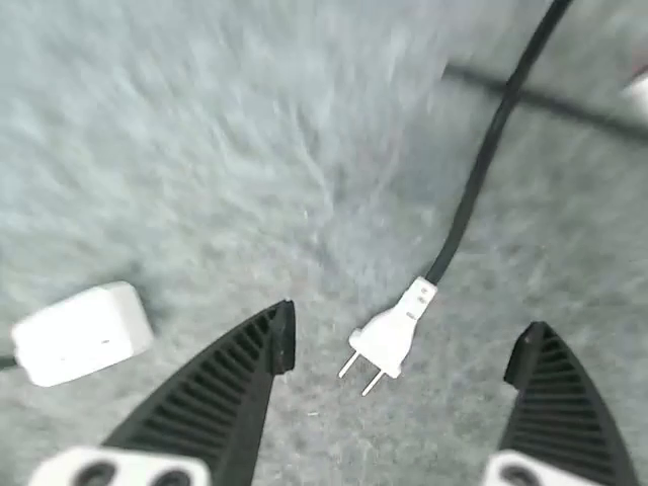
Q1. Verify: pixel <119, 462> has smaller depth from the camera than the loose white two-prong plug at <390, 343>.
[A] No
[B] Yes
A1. B

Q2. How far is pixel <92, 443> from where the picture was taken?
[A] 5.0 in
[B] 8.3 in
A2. B

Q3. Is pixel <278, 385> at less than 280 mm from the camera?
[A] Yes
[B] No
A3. A

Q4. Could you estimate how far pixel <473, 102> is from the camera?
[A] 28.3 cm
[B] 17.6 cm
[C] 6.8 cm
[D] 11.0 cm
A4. B

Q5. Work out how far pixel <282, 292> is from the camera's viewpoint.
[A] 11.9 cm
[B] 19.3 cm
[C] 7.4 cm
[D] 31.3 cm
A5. B

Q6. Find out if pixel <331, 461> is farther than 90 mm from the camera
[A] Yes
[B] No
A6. A

